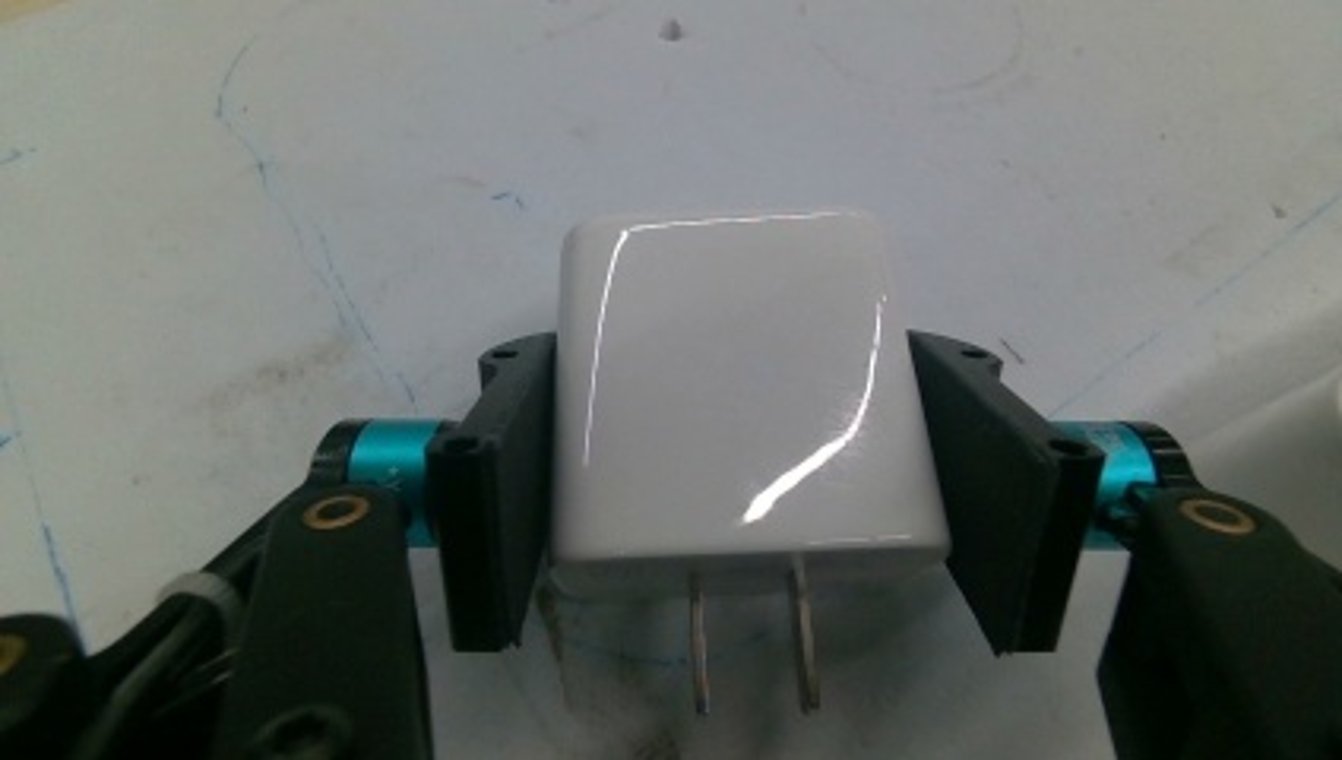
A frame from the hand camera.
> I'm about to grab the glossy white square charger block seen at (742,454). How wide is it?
4.3 cm
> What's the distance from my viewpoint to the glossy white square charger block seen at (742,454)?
7.9 cm
